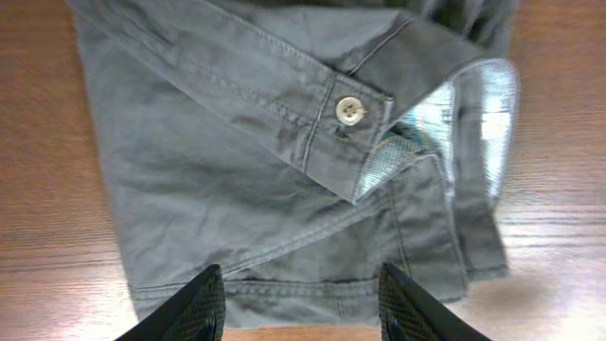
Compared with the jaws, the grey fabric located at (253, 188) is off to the left.
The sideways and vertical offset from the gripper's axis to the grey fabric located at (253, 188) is 3.4cm left and 3.1cm down.
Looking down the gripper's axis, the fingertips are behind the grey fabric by 11.2cm.
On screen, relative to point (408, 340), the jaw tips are higher.
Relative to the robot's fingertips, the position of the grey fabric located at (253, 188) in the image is higher.
